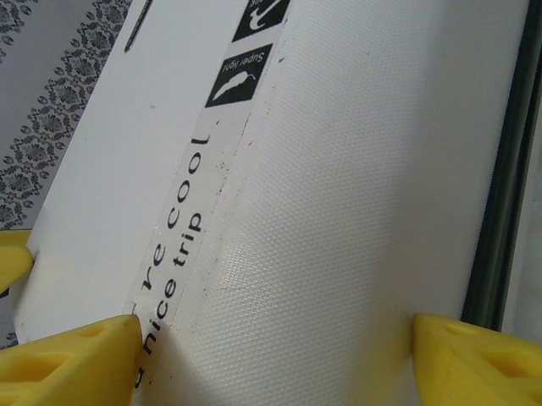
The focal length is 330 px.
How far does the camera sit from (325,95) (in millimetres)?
90

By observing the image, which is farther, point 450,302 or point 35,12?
point 35,12

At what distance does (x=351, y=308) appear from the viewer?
82 mm

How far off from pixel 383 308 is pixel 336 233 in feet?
0.078

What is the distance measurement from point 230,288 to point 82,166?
0.184 metres

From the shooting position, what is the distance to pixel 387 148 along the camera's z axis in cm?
8.8

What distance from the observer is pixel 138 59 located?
0.211 metres

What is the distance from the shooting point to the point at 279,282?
8.2 cm

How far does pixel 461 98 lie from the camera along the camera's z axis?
0.101 meters

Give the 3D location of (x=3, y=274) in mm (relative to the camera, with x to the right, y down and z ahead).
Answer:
(-161, 41, 198)

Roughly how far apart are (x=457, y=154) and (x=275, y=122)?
5.7 centimetres

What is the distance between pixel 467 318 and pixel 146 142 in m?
0.146

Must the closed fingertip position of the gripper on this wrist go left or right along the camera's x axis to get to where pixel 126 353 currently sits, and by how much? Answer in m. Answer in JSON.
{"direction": "left", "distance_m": 0.038}

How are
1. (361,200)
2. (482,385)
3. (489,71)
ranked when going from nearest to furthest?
(482,385) < (361,200) < (489,71)

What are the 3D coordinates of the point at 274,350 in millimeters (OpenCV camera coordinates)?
(1, 34, 78)

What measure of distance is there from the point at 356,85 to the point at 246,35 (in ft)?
0.170

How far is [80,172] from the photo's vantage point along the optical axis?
0.716 feet

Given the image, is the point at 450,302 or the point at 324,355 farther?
the point at 450,302

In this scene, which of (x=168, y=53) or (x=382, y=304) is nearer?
(x=382, y=304)

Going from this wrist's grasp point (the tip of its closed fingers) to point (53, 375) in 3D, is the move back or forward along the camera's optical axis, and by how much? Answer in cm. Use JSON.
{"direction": "back", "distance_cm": 3.2}

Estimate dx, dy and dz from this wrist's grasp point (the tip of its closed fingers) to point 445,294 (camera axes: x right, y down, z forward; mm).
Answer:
(52, -9, 6)

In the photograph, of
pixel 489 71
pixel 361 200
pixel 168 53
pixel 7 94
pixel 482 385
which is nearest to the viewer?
pixel 482 385

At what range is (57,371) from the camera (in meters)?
0.063

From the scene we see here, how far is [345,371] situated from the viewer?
0.080 m

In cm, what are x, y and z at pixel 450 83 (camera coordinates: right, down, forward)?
(5.3, -3.7, 9.8)

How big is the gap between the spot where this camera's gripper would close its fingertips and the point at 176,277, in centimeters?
3.2

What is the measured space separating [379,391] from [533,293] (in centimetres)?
18.4
